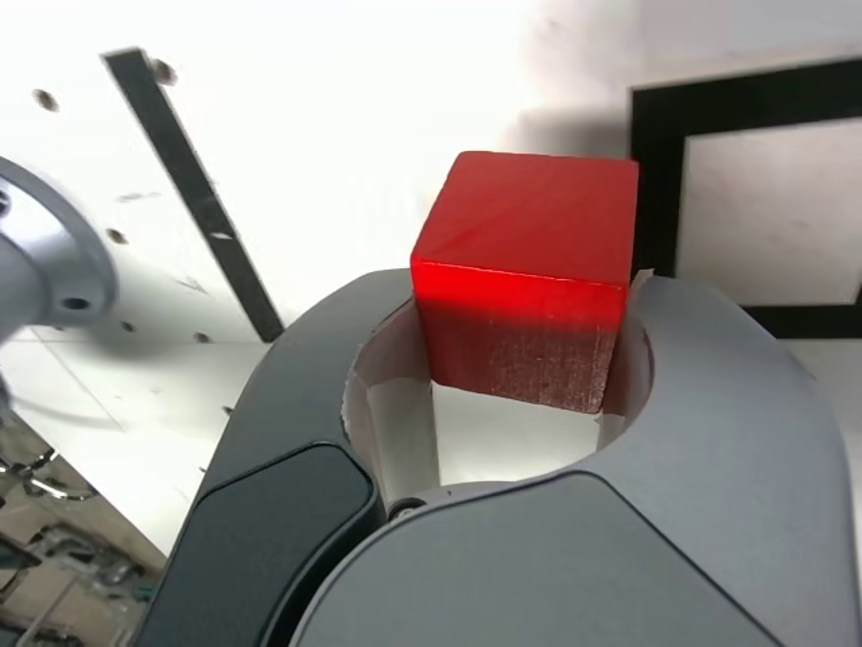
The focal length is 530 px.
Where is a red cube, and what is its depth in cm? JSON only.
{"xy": [521, 256], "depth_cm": 9.6}
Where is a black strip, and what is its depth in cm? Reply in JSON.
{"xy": [129, 68], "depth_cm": 20.2}
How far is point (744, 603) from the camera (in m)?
0.049
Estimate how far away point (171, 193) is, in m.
0.238
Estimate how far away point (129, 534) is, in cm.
270.8
